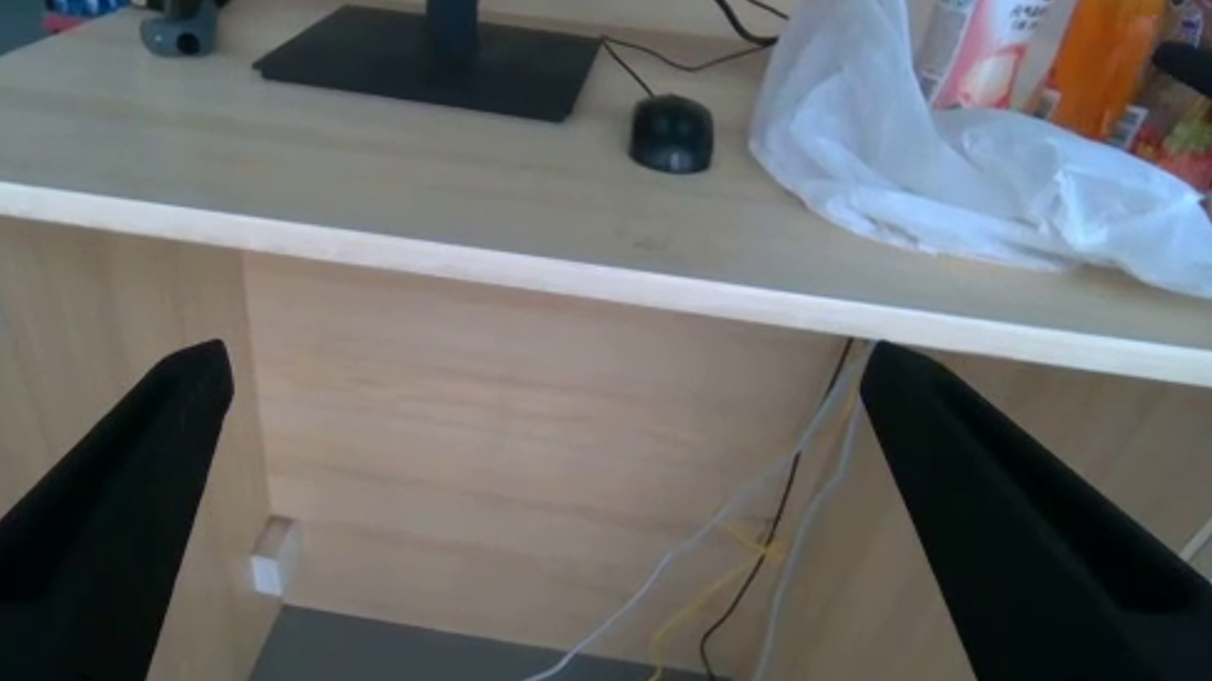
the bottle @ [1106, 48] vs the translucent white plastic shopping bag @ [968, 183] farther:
The bottle.
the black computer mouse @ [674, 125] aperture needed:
4.9 cm.
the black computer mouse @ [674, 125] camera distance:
51.0 cm.
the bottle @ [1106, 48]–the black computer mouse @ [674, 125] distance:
26.1 cm.
